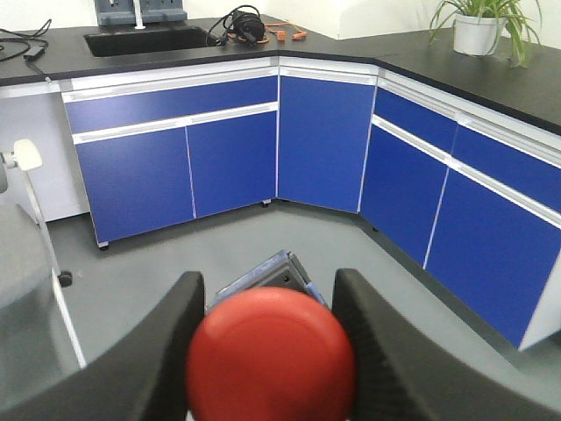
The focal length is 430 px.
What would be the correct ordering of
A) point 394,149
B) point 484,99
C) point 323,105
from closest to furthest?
point 484,99 < point 394,149 < point 323,105

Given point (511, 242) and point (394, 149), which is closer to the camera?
point (511, 242)

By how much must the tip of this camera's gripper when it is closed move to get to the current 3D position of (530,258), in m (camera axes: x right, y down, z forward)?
(0.715, 0.154, 1.080)

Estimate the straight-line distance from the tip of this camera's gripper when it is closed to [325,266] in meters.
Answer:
1.652

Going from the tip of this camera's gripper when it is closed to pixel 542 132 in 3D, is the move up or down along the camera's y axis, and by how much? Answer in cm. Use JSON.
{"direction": "up", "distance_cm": 17.7}

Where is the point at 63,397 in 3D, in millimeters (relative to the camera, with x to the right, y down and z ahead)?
(-30, 30, 64)

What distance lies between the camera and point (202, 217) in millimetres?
2020

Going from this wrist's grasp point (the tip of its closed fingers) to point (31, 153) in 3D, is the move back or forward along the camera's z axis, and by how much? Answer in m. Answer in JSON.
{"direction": "forward", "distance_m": 1.080}

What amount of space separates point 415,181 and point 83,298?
1.269m

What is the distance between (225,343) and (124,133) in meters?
1.575

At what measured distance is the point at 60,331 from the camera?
4.772 feet

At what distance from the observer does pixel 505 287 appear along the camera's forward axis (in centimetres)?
130.1

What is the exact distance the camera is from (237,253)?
5.901 feet

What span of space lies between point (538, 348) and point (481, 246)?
1.307ft

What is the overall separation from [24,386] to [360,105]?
1453mm

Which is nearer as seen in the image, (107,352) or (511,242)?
(107,352)

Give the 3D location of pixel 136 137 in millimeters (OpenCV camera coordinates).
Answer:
(-490, -198, 1589)

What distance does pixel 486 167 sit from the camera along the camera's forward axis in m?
1.263

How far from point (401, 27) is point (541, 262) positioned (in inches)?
46.57

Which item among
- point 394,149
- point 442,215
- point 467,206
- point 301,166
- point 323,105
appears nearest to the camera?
point 467,206

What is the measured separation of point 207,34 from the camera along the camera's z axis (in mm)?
1791

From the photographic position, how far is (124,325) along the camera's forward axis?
1476 mm

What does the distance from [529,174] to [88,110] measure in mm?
1357

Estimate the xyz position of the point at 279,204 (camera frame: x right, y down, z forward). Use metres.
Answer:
(0.043, 0.066, 2.107)

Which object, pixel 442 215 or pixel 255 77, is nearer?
pixel 442 215

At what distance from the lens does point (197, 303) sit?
102mm

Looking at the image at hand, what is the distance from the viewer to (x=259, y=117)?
1.780m
